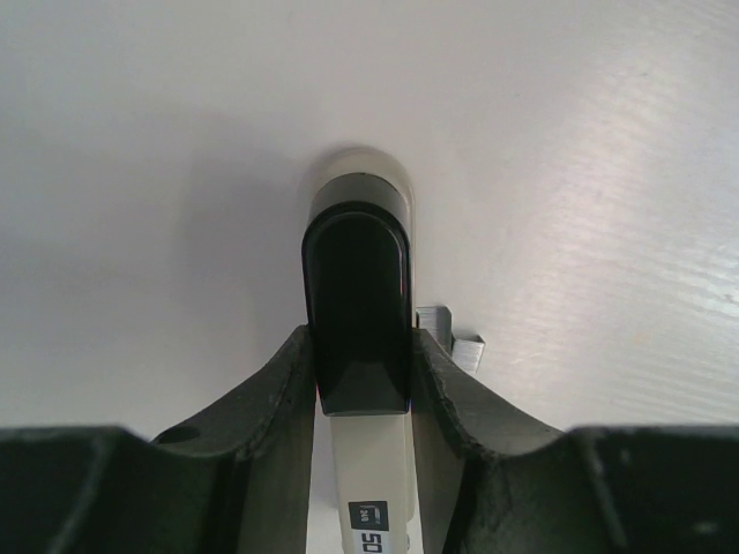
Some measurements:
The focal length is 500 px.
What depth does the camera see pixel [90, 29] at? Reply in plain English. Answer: From where the picture was taken, pixel [90, 29] is about 15.2 centimetres away.
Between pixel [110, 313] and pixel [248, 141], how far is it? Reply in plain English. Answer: The distance separating pixel [248, 141] and pixel [110, 313] is roughly 8.0 centimetres.
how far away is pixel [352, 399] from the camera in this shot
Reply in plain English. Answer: The camera is separated from pixel [352, 399] by 13.9 centimetres.
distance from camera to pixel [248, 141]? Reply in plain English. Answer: The camera is separated from pixel [248, 141] by 16.6 centimetres.
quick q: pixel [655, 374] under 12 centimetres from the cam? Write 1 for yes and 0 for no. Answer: 0
